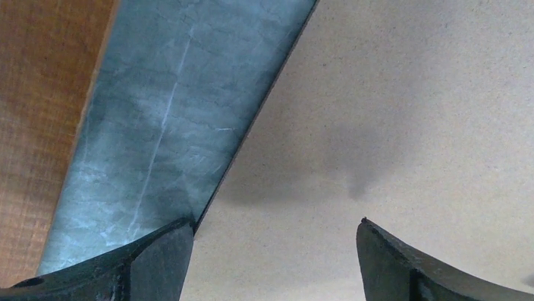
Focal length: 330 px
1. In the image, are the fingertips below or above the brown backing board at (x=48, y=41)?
below
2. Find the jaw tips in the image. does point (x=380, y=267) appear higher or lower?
lower
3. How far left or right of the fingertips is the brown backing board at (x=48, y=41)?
left 4.5 cm
